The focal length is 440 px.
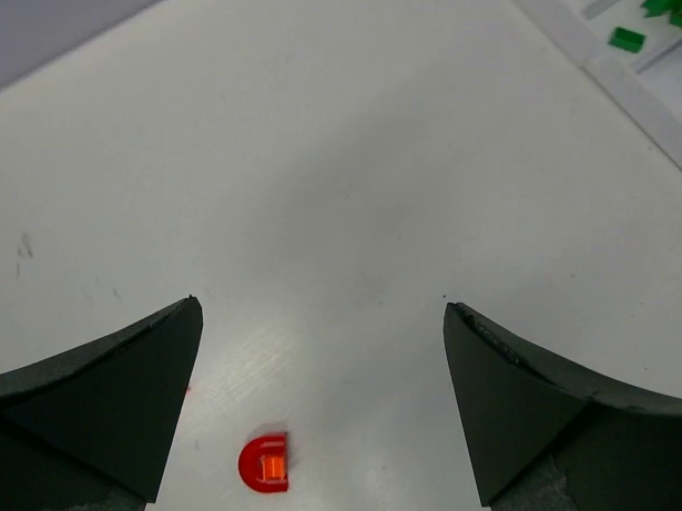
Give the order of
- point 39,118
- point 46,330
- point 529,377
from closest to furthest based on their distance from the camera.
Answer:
1. point 529,377
2. point 46,330
3. point 39,118

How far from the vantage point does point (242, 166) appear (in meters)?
0.435

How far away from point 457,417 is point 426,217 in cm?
18.5

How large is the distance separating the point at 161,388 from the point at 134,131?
1.318 ft

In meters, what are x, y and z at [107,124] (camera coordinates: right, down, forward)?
(-0.243, -0.136, 0.446)

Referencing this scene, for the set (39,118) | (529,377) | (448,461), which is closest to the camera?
(529,377)

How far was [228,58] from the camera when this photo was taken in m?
0.463

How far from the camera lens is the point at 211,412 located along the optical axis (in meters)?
0.382

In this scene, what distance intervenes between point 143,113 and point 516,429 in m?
0.469

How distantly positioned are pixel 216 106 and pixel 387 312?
27.3cm

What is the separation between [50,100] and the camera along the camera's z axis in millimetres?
452

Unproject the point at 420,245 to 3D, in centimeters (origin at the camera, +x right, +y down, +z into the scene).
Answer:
(7.6, -0.9, 41.6)

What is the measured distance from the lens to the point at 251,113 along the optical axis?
0.448 m

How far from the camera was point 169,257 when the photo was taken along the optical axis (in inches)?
16.31

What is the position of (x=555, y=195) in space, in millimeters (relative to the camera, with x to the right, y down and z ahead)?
(212, -59, 428)

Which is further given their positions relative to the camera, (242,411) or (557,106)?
(557,106)

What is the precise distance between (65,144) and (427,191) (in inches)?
14.64

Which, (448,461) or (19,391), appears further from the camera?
(448,461)

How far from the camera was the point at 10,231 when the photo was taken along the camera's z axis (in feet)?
1.379

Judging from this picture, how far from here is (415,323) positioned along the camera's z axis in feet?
1.311

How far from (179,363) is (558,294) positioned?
0.374 metres

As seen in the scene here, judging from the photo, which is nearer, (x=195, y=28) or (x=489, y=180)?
(x=489, y=180)

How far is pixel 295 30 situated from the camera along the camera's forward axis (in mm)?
471
